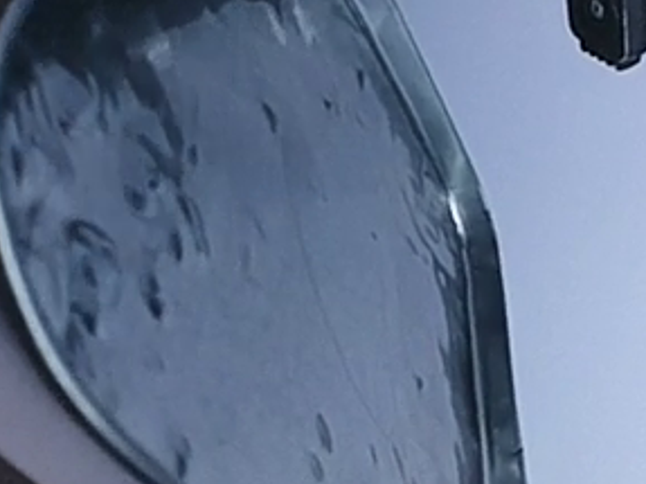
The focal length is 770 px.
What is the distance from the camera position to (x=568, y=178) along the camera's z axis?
69.1 cm

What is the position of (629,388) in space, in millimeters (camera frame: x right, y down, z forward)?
(269, 135, 636)

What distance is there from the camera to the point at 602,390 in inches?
25.19

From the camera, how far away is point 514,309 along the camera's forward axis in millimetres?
670

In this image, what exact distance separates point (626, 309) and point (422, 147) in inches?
19.10

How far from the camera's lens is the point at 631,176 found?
0.68 m

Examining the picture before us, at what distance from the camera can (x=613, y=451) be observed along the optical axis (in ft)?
2.05

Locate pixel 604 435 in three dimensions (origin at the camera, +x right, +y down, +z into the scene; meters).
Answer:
(0.245, 0.175, 0.630)

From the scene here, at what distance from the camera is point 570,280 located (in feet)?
2.19

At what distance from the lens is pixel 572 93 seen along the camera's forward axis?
0.71m

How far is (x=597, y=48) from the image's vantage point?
0.26 metres

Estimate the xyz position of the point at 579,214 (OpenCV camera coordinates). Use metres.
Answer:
(0.237, -0.022, 0.681)

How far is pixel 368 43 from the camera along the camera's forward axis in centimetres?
21.5
